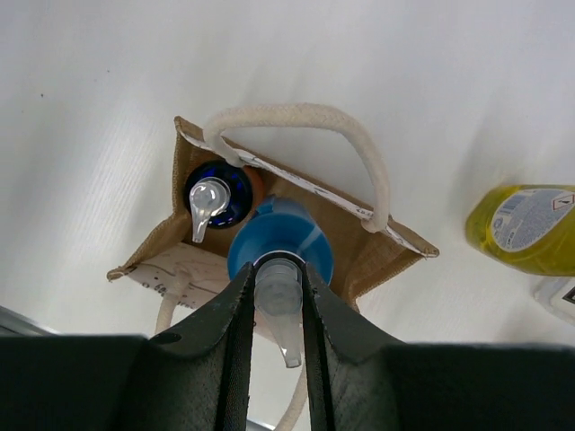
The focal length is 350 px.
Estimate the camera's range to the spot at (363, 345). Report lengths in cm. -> 7 cm.
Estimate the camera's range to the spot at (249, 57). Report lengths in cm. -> 40 cm.
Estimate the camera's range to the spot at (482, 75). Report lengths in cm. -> 39 cm.
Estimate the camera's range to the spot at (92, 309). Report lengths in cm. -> 43 cm.
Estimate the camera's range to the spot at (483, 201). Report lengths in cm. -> 40 cm.
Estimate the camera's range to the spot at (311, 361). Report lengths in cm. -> 10 cm.
